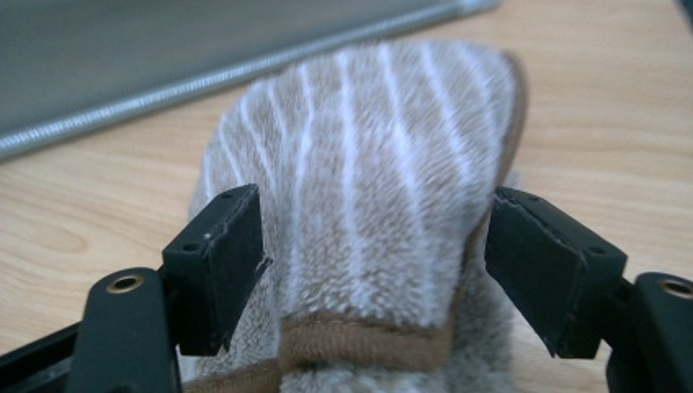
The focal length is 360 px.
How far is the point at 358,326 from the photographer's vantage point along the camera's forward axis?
0.063m

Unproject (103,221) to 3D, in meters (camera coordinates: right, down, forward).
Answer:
(-0.103, 0.011, 0.150)

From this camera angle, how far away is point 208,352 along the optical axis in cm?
6.9

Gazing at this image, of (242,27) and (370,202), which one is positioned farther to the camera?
(242,27)

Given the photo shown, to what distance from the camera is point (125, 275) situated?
64mm

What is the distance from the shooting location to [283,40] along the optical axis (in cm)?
22.4

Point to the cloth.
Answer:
(384,164)

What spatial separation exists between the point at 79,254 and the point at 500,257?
15.5 centimetres

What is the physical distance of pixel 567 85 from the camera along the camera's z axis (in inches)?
7.50

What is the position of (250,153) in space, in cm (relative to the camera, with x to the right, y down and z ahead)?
(-2.8, -1.3, 10.4)

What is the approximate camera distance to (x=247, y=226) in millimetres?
84

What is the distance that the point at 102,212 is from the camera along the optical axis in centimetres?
15.3

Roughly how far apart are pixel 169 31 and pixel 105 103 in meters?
0.073

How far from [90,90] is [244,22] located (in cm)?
10.3

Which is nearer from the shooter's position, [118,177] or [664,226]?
[664,226]

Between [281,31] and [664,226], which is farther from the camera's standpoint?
[281,31]

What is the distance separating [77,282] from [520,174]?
186mm

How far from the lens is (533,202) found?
3.40 inches
